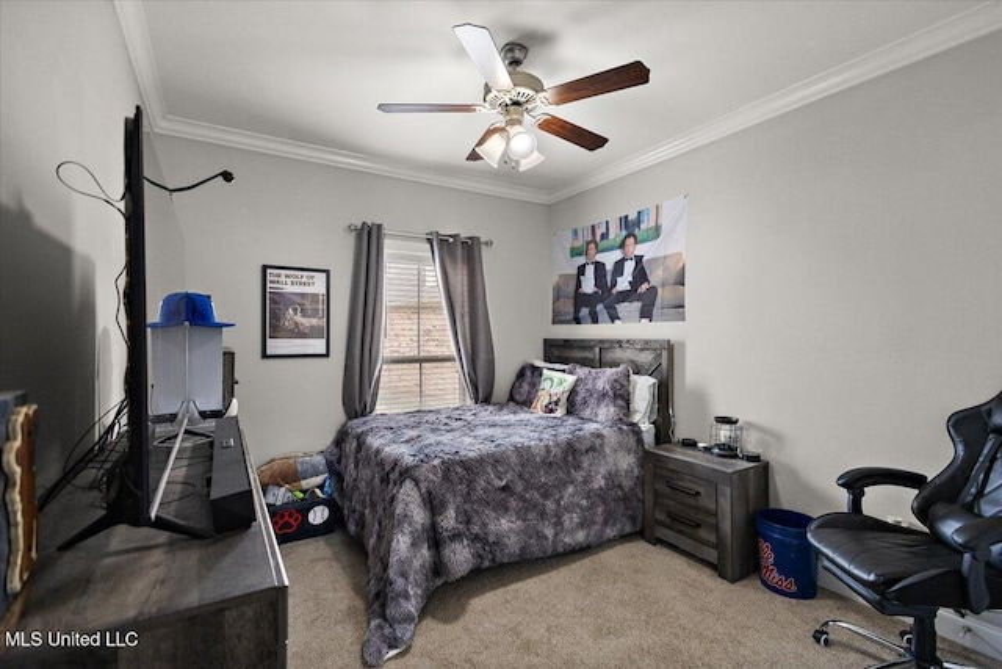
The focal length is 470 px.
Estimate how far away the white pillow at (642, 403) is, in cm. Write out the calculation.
Edges: (644, 375), (643, 425)
True span ~ 36.5 cm
Span in pixels = sqrt((644 - 643)**2 + (425 - 375)**2) = 50 px
Distance = focal length * true span / span in pixels = 470 * 36.5 / 50 = 343.1 cm
